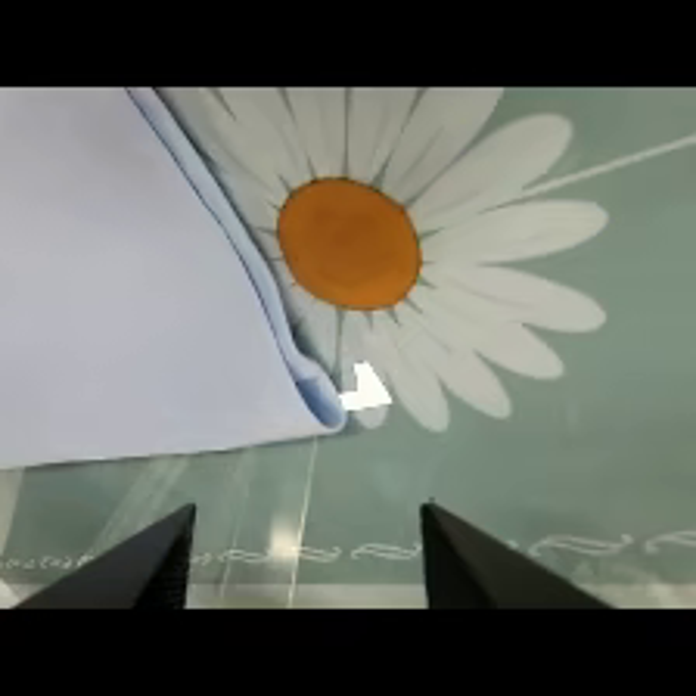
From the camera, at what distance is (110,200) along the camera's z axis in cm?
20.1

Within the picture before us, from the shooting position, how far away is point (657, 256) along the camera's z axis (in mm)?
153

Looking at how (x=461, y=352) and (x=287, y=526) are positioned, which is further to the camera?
(x=287, y=526)

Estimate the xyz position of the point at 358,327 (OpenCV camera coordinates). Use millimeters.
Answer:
(16, -17, 195)

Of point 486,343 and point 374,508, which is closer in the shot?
point 486,343

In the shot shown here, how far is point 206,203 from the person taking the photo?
0.188 m

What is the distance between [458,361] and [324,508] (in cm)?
9.1

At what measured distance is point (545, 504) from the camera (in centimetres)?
21.5

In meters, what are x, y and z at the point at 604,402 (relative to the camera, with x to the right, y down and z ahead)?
(0.077, 0.004, 0.182)

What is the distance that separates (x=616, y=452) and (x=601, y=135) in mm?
87

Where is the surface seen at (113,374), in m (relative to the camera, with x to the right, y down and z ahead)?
(-0.067, -0.005, 0.252)

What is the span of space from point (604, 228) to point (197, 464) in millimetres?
169

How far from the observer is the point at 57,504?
33.8cm

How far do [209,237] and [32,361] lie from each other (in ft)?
0.349

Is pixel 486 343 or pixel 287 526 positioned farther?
pixel 287 526

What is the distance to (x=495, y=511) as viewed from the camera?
22.4 cm

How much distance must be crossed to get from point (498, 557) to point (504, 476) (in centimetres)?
6.0

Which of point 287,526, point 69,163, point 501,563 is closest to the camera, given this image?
point 501,563

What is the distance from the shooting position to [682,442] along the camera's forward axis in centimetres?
18.2

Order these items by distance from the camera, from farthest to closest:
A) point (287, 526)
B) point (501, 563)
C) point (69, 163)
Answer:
1. point (287, 526)
2. point (69, 163)
3. point (501, 563)

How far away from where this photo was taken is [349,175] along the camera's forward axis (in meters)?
0.167

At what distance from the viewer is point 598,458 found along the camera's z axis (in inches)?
7.69

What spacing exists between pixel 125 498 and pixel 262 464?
85mm
